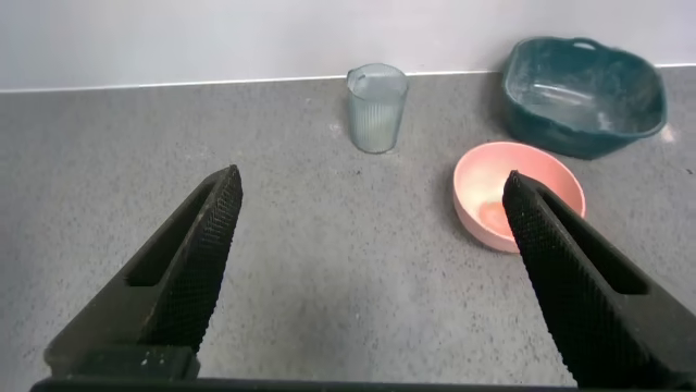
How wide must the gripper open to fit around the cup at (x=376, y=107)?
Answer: ~7.5 cm
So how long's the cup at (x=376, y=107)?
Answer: ~12.9 cm
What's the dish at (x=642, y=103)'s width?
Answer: ~21.7 cm
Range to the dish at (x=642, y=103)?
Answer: ~50.8 cm
